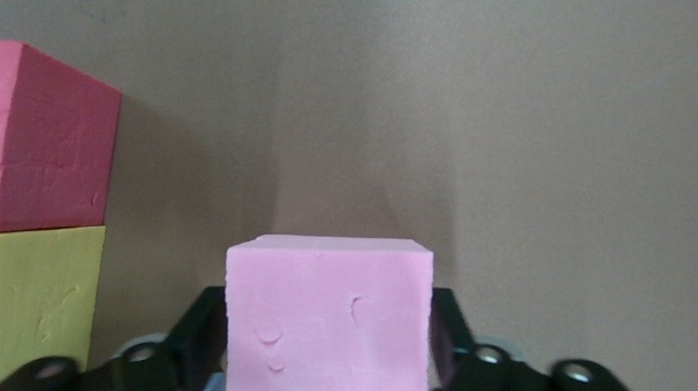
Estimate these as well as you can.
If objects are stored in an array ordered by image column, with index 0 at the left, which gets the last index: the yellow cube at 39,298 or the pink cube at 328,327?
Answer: the pink cube
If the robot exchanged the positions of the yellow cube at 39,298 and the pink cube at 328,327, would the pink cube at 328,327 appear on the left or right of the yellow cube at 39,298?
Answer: left
